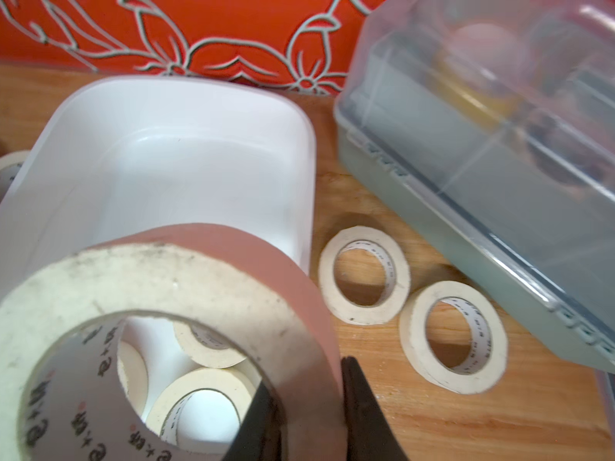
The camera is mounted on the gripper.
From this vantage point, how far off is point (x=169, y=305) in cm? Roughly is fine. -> 6
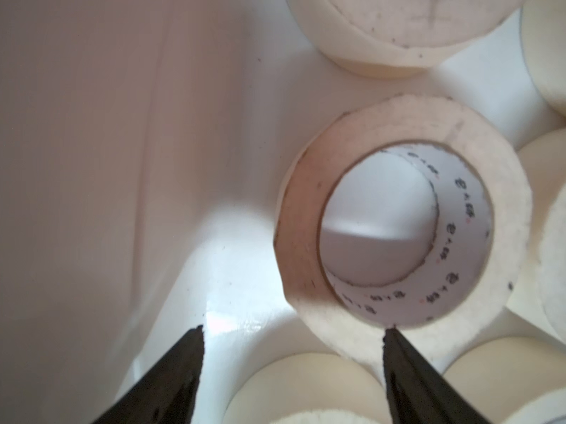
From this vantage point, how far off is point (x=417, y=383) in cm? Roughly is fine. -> 7
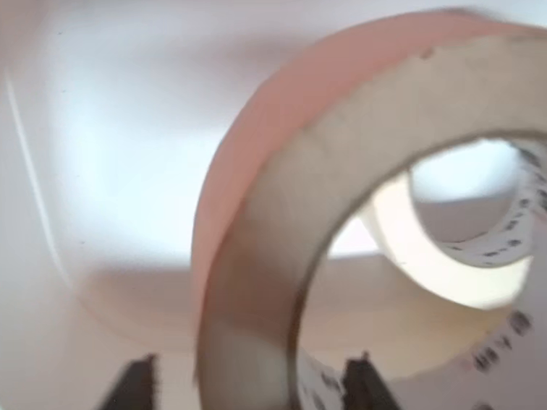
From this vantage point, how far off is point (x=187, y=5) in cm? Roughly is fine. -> 24
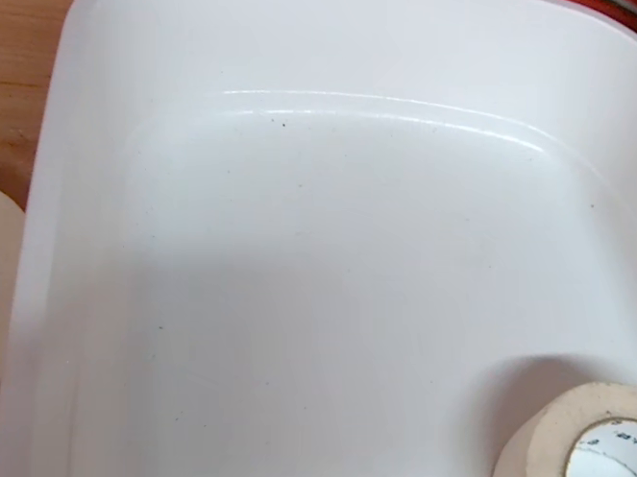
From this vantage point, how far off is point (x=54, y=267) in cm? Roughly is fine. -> 21
